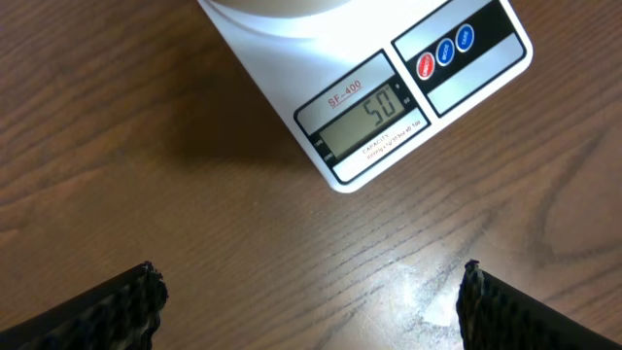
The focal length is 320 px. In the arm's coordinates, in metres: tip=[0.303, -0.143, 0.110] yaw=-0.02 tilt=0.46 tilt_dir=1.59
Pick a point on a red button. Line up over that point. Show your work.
Red button: pixel (426, 63)
Spot straight below the gripper: (315, 225)
Gap right in the image ≈ 0.067 m
Gap up in the image ≈ 0.102 m
Image right, in the arm's axes = (cos(yaw), sin(yaw)) = (cos(-0.02), sin(-0.02)) = (1.000, -0.020)
Image up, in the arm's axes = (-sin(yaw), cos(yaw)) = (0.020, 1.000)
Move = gap right × image right + gap up × image up = 0.067 × (1.000, -0.020) + 0.102 × (0.020, 1.000) = (0.069, 0.101) m
New position = tip + move = (0.303, -0.143) + (0.069, 0.101) = (0.372, -0.042) m
Distance to move = √(0.069² + 0.101²) = 0.122 m
Lined up to begin with (within 0.02 m)? 0.122 ≥ 0.02, so no
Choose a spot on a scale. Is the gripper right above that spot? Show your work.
Scale: pixel (372, 69)
Spot straight below the gripper: (315, 225)
Gap right in the image ≈ 0.034 m
Gap up in the image ≈ 0.098 m
Image right, in the arm's axes = (cos(yaw), sin(yaw)) = (cos(-0.02), sin(-0.02)) = (1.000, -0.020)
Image up, in the arm's axes = (-sin(yaw), cos(yaw)) = (0.020, 1.000)
Move = gap right × image right + gap up × image up = 0.034 × (1.000, -0.020) + 0.098 × (0.020, 1.000) = (0.036, 0.097) m
New position = tip + move = (0.303, -0.143) + (0.036, 0.097) = (0.339, -0.046) m
Distance to move = √(0.036² + 0.097²) = 0.103 m
Lined up (within 0.02 m)? 0.103 ≥ 0.02, so no
